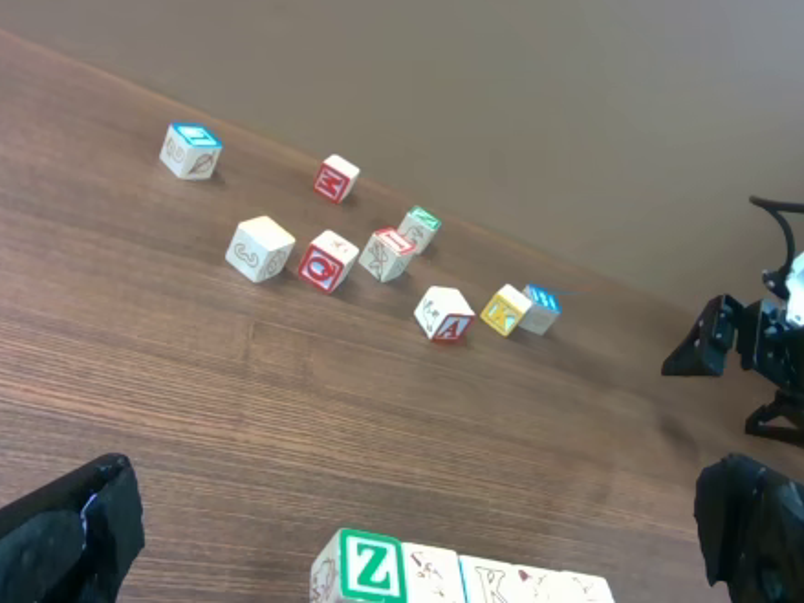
Q1. To get my fingers lined up with the green-lettered cube seen at x=359, y=574, which way and how far do I move sideways? Report lengths in m. Round it. Leave out the unit. Count right as positive.
A1. -0.03

Q2. To get my fingers lined up with the shell-and-W cube seen at x=193, y=147, which way and how far do I move sideways? Report lengths in m. Round it. Leave out the unit. Use signs: + is right.
A2. -0.18

Q3. To get my fingers lined up with the yellow-faced cube seen at x=510, y=303, which way and how far do I move sideways? Report lengths in m. Round it. Leave out the unit. Positive means right.
A3. 0.07

Q4. please estimate depth for the green-lettered cube seen at x=359, y=574
Report lengths in m. Round it. Leave out the unit.
A4. 0.24

Q5. Project the fingertip-to-yellow-faced cube seen at x=510, y=303 vector onto the approach axis: how long is it? Report lengths in m. Round it. Leave out the unit.
A5. 0.38

Q6. If the hand keeps moving straight where it points, how far until the fingertips are level with the shell-and-W cube seen at x=193, y=147? Report lengths in m. Round it. Leave out the unit.
A6. 0.37

